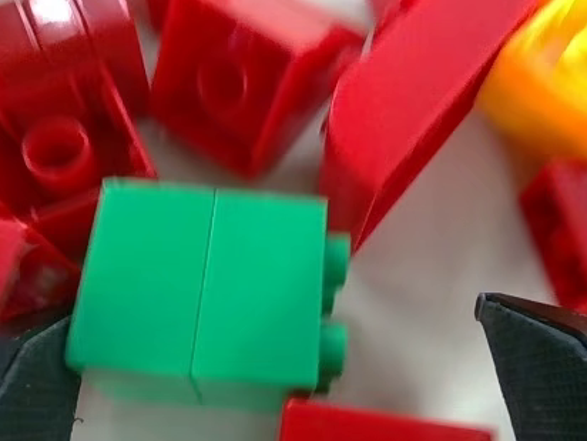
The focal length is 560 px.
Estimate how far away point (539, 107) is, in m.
0.12
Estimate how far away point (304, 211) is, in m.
0.09
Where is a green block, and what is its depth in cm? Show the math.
Location: (138, 296)
Edge pixels: (127, 372), (152, 185)
Size in the image = √((152 - 127)² + (372 - 185)²) = 189 px
Actual size ≈ 3.1 cm
Distance from the camera = focal length × actual size / size in the image = 560 × 3.1 / 189 = 9.2 cm
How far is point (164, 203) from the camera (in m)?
0.09
